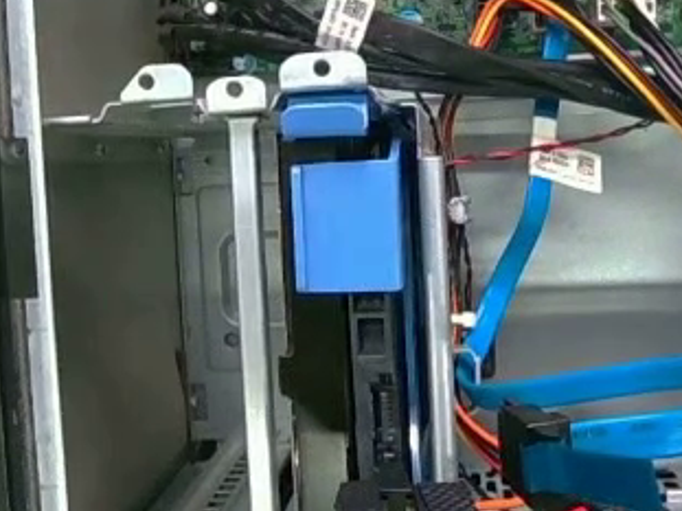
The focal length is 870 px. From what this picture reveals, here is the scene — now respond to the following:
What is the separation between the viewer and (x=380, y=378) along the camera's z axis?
0.18 meters

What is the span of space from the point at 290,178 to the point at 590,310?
0.620 ft

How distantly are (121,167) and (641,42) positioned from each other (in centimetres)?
16.5

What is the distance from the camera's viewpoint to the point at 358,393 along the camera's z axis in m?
0.18

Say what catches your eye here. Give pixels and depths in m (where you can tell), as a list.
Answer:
- blue data cable (634, 395)
- disk (347, 213): 0.174 m

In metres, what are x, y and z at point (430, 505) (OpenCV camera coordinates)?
(0.016, 0.044, 0.156)

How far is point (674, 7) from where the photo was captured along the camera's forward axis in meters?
0.29

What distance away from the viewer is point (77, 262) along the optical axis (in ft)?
0.78

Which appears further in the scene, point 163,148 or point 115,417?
point 163,148

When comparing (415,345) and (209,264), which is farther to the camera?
(209,264)

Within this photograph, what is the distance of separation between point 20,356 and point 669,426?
0.14 m

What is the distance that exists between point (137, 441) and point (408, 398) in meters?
0.12

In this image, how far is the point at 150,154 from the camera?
1.004 feet

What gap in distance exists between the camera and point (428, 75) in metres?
0.25

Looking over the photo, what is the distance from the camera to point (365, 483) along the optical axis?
17.4 centimetres

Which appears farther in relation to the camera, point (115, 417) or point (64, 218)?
point (115, 417)

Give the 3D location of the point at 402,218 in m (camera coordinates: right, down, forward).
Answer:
(0.012, -0.008, 0.177)

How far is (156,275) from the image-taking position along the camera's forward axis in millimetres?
310
